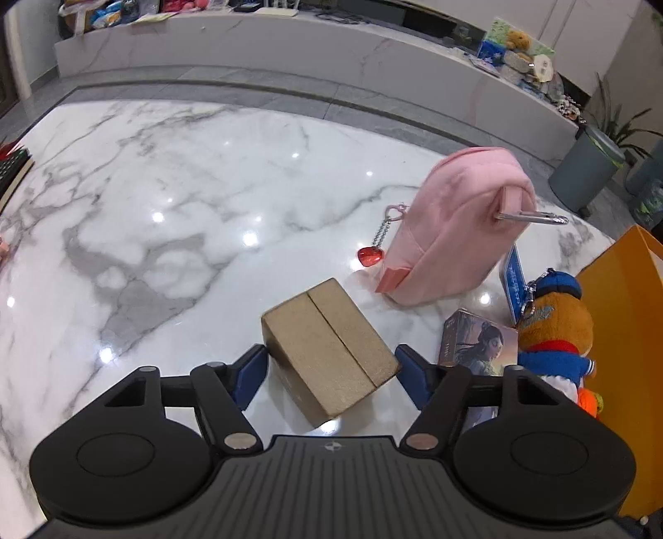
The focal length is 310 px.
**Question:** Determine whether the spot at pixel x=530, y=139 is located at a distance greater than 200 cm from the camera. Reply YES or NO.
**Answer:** NO

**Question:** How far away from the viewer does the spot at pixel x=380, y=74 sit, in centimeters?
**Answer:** Roughly 123 cm.

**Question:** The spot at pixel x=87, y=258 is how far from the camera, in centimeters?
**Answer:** The camera is 20 cm from the spot at pixel x=87, y=258.

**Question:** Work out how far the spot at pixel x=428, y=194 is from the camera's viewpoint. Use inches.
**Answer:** About 6 in from the camera.

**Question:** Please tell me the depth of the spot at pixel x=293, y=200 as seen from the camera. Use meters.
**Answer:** The camera is 0.27 m from the spot at pixel x=293, y=200.

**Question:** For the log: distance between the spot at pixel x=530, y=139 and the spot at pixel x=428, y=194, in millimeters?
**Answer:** roughly 1660 mm

